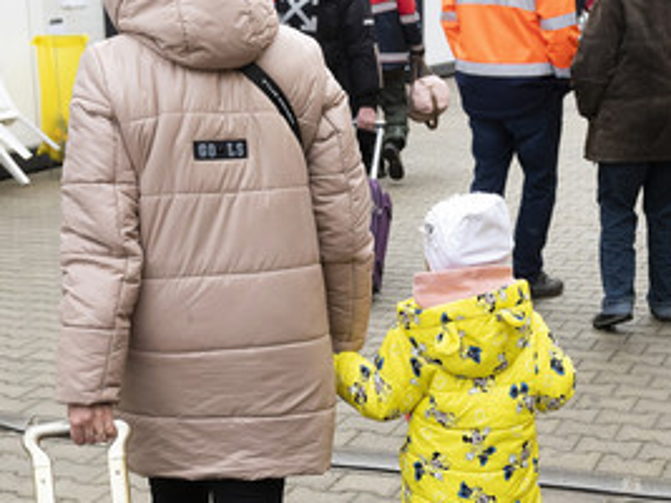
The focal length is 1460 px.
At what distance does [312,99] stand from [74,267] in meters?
0.57

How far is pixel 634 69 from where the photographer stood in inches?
261

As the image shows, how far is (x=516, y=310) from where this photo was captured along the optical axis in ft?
10.3

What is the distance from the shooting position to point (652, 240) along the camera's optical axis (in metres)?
6.87

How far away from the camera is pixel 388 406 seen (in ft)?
10.3

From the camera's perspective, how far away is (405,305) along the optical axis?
124 inches

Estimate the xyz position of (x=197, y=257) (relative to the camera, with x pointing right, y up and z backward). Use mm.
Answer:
(-256, -13, -2819)

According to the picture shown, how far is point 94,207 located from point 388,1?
8.11 m

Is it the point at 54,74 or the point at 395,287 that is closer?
the point at 395,287

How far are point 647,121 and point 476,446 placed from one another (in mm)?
3742

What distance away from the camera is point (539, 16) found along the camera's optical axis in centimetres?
682

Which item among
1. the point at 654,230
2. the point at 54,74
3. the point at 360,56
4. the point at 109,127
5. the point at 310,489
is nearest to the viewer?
the point at 109,127

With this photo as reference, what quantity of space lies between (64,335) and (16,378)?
371 centimetres

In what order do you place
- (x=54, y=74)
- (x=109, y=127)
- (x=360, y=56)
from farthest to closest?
(x=54, y=74) > (x=360, y=56) > (x=109, y=127)

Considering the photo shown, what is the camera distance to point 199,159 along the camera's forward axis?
2804 millimetres

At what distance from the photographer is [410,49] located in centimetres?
1048

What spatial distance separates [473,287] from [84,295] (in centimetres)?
84

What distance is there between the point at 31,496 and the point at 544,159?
3.16 meters

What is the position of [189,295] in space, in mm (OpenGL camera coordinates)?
(-271, -84, -2823)

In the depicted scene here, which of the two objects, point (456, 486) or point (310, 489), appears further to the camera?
point (310, 489)

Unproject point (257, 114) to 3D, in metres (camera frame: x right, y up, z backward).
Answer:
(-0.14, 0.26, -2.84)

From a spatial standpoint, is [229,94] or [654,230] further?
[654,230]

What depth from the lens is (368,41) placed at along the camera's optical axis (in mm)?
8712
